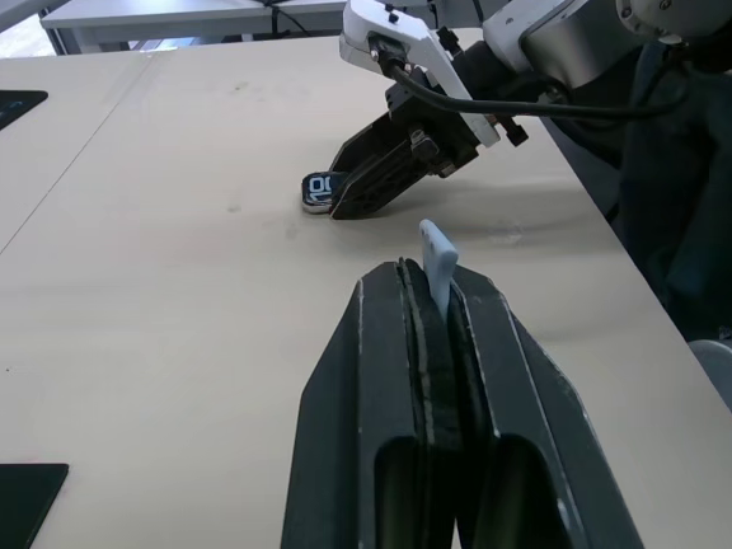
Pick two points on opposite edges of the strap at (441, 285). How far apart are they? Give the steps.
True size ≈ 1.4 cm
Endpoints: (438, 228), (444, 321)
Size in pixels = √((444 − 438)² + (321 − 228)²) = 93 px
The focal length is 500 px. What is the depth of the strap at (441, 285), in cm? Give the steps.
Distance from the camera = focal length × true size / size in pixels = 500 × 1.4 / 93 = 7.5 cm
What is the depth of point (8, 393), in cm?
23.0
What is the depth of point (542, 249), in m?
0.291
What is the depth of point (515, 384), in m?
0.062
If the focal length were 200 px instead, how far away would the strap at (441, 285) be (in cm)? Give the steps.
Distance from the camera = focal length × true size / size in pixels = 200 × 1.4 / 93 = 3.0 cm
